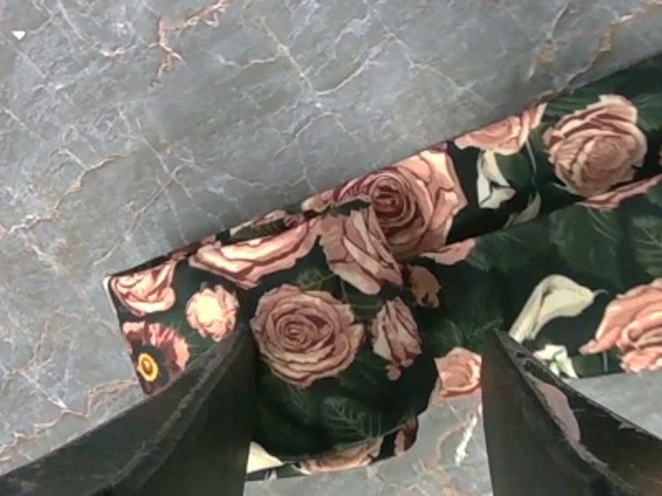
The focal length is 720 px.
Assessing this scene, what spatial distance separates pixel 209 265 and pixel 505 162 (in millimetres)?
64

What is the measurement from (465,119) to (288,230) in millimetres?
47

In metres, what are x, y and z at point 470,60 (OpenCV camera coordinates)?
(0.030, -0.040, 0.151)

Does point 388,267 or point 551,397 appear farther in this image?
point 388,267

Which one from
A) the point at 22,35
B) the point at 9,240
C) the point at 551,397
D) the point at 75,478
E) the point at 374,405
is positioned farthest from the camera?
the point at 9,240

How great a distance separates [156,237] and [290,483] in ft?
0.256

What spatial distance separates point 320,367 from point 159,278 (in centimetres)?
4.0

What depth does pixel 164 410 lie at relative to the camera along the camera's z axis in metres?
0.101

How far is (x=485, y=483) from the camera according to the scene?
0.177 m

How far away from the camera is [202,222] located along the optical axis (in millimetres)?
188

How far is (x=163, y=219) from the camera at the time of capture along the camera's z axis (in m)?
0.192

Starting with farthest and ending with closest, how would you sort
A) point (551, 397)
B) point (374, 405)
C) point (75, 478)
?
point (374, 405) → point (551, 397) → point (75, 478)

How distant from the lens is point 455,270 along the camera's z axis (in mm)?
153

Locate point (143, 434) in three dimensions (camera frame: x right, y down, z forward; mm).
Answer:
(-24, 24, 93)

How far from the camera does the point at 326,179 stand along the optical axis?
171mm

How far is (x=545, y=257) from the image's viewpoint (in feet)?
0.468

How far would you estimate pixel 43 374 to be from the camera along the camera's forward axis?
226mm

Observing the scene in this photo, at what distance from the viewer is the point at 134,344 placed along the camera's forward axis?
16.2cm

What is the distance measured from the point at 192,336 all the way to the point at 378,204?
0.163 feet

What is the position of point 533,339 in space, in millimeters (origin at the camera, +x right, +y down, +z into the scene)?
(43, 20, 150)

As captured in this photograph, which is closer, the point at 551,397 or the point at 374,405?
the point at 551,397

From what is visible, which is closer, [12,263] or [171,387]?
[171,387]

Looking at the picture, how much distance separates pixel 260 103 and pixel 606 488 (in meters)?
0.126
